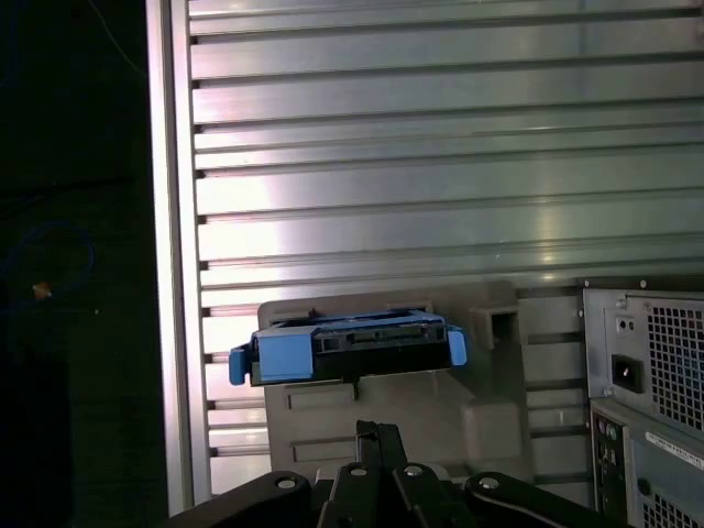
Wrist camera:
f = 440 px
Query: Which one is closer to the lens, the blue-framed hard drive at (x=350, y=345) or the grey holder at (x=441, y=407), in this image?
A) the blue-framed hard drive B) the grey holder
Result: A
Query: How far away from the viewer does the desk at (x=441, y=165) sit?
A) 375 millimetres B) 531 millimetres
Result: A
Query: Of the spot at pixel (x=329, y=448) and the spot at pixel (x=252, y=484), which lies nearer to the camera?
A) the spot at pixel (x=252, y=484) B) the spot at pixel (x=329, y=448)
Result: A
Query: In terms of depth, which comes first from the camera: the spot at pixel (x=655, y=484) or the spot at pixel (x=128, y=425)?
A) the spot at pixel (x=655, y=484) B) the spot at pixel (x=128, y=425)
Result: A
